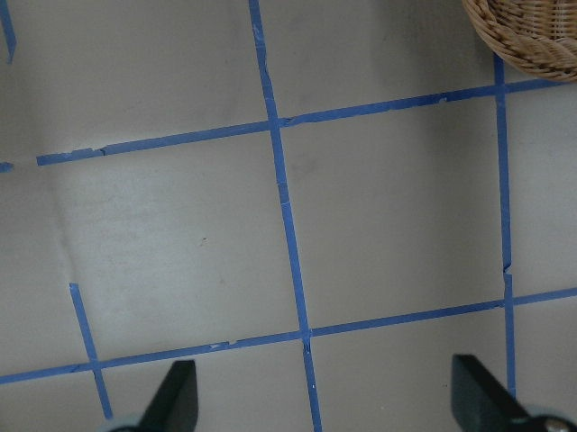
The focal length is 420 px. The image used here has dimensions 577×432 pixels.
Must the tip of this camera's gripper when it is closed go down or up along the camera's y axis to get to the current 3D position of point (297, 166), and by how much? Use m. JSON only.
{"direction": "up", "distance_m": 0.110}

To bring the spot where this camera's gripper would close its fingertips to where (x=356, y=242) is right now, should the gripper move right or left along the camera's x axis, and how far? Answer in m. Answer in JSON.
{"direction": "right", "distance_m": 0.061}

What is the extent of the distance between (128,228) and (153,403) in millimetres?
363

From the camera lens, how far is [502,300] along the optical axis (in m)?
0.480

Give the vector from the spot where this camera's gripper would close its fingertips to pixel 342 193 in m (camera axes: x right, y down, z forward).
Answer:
(0.044, -0.081, 0.289)

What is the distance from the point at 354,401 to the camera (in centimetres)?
50.2

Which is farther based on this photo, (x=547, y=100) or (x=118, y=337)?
(x=118, y=337)

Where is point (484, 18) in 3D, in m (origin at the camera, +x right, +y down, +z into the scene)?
(0.165, -0.169, 0.356)

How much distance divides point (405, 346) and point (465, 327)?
0.073 meters

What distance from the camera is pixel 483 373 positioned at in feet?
0.422

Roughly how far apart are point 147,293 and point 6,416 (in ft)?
0.781

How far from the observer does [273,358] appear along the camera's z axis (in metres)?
0.488

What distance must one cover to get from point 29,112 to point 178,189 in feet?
0.549

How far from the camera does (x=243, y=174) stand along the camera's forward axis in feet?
1.451

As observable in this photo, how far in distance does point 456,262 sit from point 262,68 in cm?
29.6

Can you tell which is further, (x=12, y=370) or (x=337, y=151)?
(x=12, y=370)

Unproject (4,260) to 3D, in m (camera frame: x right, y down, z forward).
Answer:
(-0.313, 0.049, 0.456)

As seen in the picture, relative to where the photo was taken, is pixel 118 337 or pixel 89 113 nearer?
pixel 89 113

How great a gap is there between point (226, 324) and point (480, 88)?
372mm

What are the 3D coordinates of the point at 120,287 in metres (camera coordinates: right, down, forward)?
(-0.188, 0.079, 0.465)

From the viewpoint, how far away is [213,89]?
0.424 metres

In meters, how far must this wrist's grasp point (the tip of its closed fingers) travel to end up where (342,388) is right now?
0.372

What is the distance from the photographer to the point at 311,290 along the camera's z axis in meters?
0.471

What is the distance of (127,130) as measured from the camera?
43.0 cm

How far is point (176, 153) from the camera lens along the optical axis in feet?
1.430
